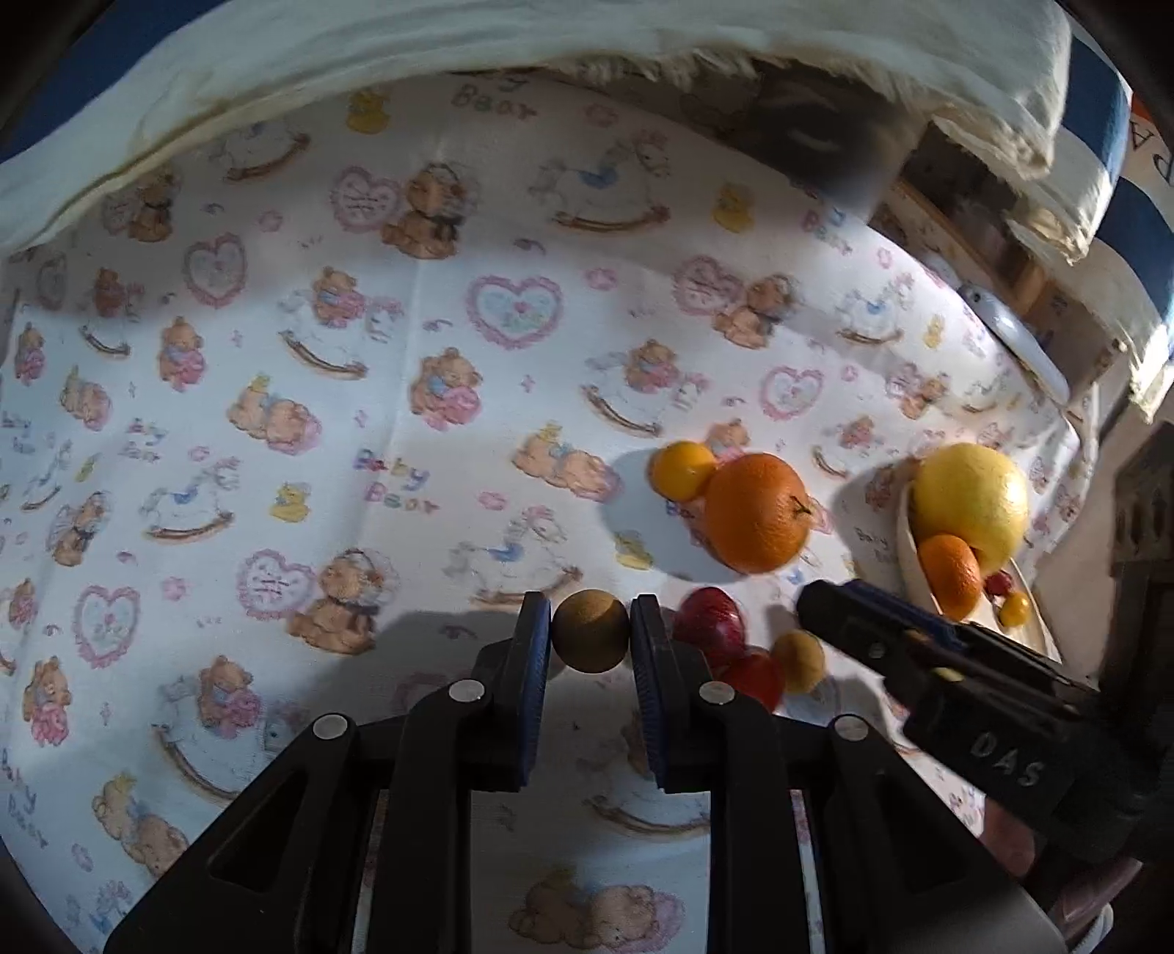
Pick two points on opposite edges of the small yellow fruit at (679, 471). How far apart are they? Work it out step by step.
Actual span ≈ 2.7 cm
Edges: (665, 497), (697, 442)
Apparent span = √((697 - 665)² + (497 - 442)²) = 64 px
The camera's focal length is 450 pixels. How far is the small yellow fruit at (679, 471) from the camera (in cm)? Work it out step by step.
Distance from the camera = focal length · actual span / apparent span = 450 · 2.7 / 64 = 19.0 cm
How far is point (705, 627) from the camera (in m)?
0.14
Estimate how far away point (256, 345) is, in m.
0.14
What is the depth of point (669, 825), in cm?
10.5
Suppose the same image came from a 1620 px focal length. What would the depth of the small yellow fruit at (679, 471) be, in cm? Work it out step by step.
Distance from the camera = focal length · actual span / apparent span = 1620 · 2.7 / 64 = 68.3 cm
